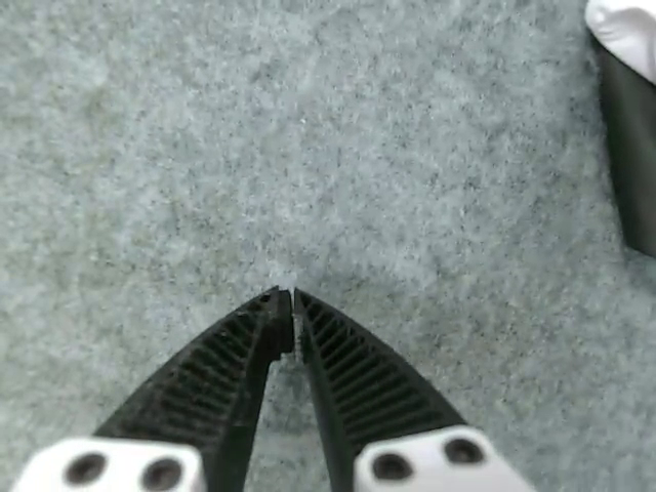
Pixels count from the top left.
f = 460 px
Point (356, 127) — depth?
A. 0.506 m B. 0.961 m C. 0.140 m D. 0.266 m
C.

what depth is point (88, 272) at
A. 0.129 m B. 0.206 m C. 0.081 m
A.

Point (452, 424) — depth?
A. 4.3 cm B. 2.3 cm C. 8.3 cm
C.

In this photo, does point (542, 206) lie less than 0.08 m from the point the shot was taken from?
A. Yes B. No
B.

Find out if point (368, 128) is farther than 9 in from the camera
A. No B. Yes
A.

